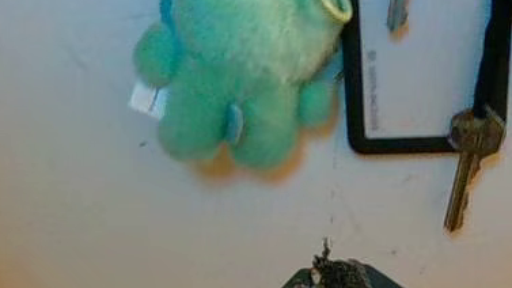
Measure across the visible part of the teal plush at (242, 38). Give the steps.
Actual span ≈ 7.9 cm
Endpoints: (148, 27), (337, 49)
Span in pixels = √((337 - 148)² + (49 - 27)²) = 190 px
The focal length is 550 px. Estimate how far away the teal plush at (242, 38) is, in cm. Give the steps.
Depth = focal length · actual span / span in pixels = 550 · 7.9 / 190 = 22.9 cm
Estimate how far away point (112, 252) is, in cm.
30.6
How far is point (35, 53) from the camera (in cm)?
28.0
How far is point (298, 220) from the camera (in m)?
0.271
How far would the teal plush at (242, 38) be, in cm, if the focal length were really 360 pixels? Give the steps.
Depth = focal length · actual span / span in pixels = 360 · 7.9 / 190 = 15.0 cm
